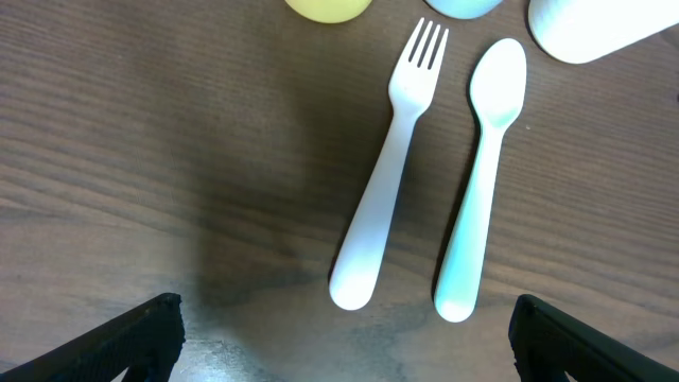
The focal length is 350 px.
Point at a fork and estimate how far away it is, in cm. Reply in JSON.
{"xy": [414, 77], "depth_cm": 19.2}
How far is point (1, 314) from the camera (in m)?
0.150
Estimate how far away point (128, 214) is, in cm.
16.3
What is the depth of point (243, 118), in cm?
17.9
